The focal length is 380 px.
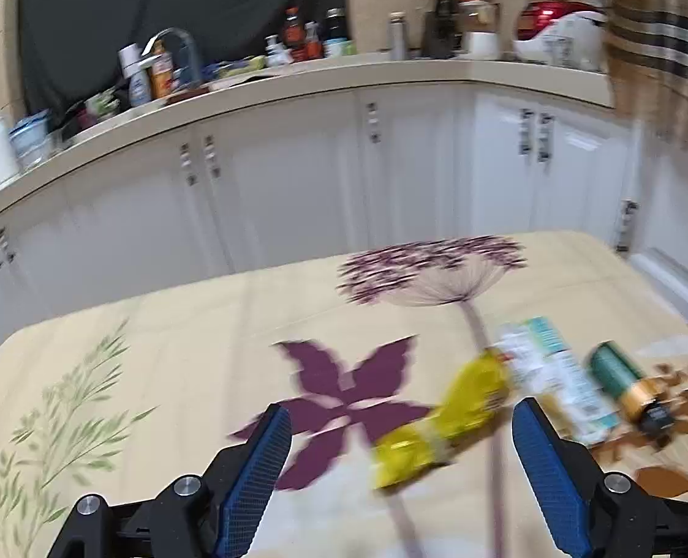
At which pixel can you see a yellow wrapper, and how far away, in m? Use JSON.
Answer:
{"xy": [445, 423], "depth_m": 0.170}

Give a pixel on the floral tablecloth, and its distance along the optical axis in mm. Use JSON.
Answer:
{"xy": [163, 368], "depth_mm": 263}

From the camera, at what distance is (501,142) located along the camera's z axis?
90.4 centimetres

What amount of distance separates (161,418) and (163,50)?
151.6 cm

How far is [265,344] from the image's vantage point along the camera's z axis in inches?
10.58

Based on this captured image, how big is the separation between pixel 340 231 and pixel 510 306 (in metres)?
0.896

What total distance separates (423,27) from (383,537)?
1629mm

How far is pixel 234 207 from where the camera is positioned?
3.312 feet

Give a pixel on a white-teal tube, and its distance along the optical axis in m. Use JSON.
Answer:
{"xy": [565, 386], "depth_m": 0.181}

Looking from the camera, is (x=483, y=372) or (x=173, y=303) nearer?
(x=483, y=372)

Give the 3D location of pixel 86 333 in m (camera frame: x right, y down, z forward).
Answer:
(-0.276, 0.049, 0.326)

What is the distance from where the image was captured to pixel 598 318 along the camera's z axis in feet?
0.756

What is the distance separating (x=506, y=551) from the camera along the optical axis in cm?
12.2

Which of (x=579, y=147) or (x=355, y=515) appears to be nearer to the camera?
(x=355, y=515)

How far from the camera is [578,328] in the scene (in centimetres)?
22.7

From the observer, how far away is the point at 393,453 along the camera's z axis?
0.539 ft

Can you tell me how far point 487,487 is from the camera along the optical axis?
0.498ft

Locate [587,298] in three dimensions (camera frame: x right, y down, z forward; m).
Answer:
(0.190, 0.012, 0.251)

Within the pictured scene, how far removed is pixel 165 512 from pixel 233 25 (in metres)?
1.625

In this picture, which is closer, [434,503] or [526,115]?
[434,503]

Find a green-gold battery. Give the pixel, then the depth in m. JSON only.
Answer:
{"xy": [632, 386], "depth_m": 0.156}

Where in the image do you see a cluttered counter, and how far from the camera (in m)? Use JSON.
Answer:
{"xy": [200, 80], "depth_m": 1.192}
